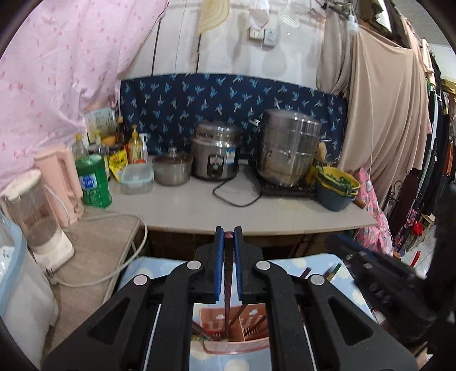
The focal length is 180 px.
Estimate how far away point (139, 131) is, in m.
0.970
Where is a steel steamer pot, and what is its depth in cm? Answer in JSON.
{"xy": [291, 148], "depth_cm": 67.4}
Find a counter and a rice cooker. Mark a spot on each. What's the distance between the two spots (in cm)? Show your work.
Counter: at (199, 207), depth: about 64.3 cm
Rice cooker: at (215, 153), depth: about 75.5 cm
Offset across the image: about 22.6 cm
Depth offset = 75.5 - 64.3 = 11.2 cm
Straight-line distance = sqrt(offset across the image^2 + depth offset^2) = sqrt(22.6^2 + 11.2^2) = 25.2 cm
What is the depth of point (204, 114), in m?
0.938
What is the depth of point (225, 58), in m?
0.875
